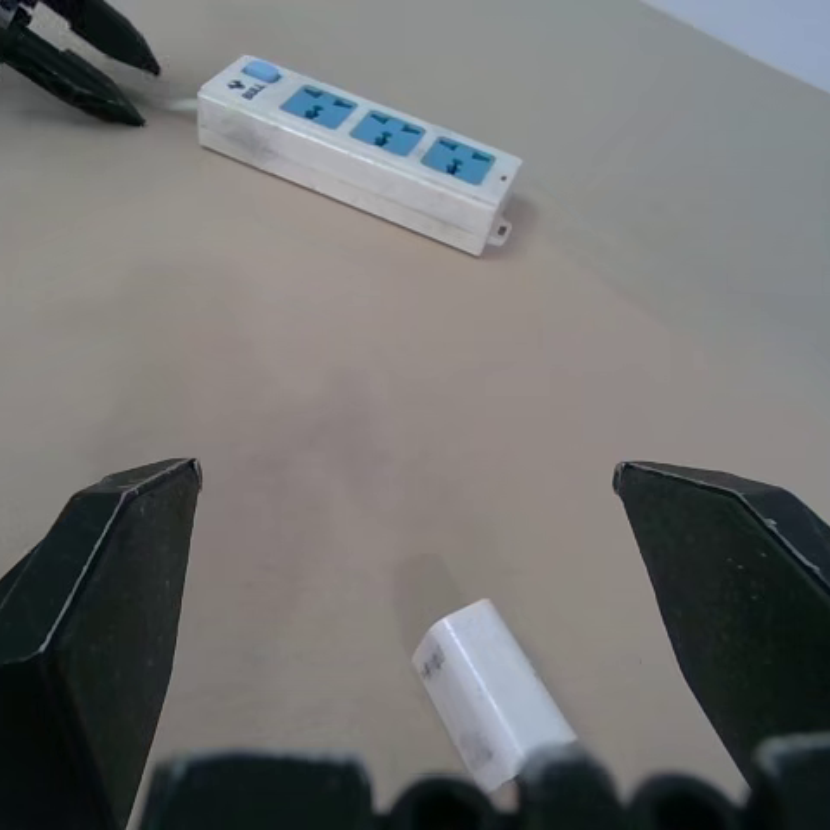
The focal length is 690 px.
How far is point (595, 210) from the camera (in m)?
0.399
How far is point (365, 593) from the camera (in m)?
0.233
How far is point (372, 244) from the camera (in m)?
0.348
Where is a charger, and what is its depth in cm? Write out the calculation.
Position in the image: (488, 687)
Edges: (438, 622), (526, 760)
Span in pixels = √((526 - 438)² + (760 - 622)²) = 164 px
Physical span ≈ 4.3 cm
Distance = focal length × physical span / span in pixels = 690 × 4.3 / 164 = 18.1 cm
